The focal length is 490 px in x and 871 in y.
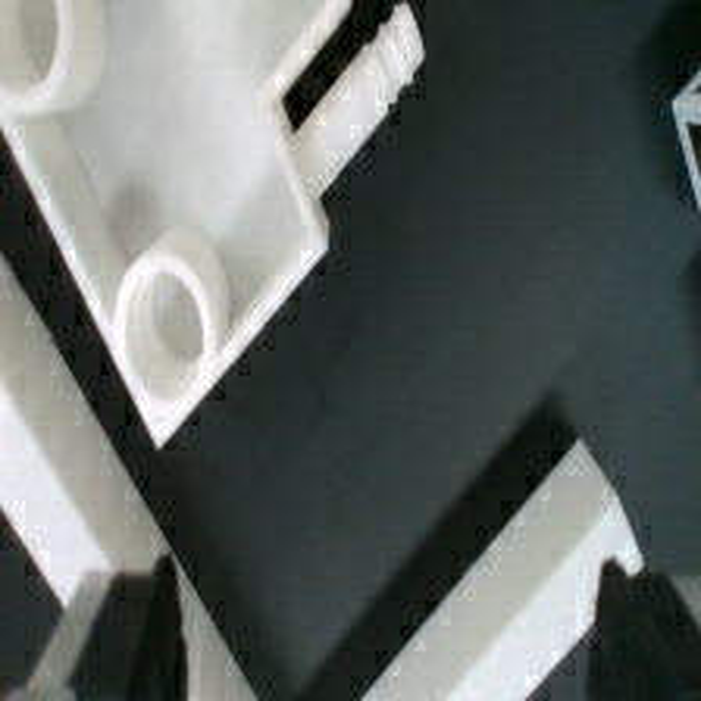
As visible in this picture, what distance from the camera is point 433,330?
19.8 cm

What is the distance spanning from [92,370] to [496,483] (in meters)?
0.17

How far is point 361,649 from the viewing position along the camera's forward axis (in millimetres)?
222

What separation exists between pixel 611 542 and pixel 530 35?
11.0 centimetres

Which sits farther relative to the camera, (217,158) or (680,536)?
(680,536)

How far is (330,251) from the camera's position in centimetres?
19.2

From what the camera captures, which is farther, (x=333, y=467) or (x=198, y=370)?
(x=333, y=467)

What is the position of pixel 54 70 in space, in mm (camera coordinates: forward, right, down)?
(151, -92, -47)

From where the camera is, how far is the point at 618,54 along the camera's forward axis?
0.18 m

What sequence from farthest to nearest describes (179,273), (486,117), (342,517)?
(342,517) → (486,117) → (179,273)

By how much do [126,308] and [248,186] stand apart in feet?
0.16

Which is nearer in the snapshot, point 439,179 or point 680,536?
point 439,179

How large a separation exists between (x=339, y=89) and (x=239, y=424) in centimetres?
8.7

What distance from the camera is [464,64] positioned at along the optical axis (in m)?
0.18

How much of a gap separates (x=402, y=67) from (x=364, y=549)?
0.11 metres

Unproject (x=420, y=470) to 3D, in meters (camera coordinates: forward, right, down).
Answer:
(0.209, 0.028, 0.030)

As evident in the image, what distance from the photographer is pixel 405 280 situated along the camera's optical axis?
0.638 ft

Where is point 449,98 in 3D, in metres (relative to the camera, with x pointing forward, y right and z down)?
(0.183, 0.035, -0.051)

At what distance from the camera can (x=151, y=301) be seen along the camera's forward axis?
18.4 centimetres

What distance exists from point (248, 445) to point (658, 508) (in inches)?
6.96

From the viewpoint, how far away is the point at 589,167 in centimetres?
18.9

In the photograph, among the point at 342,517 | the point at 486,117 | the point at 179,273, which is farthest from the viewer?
the point at 342,517

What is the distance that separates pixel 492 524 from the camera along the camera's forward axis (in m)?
0.21
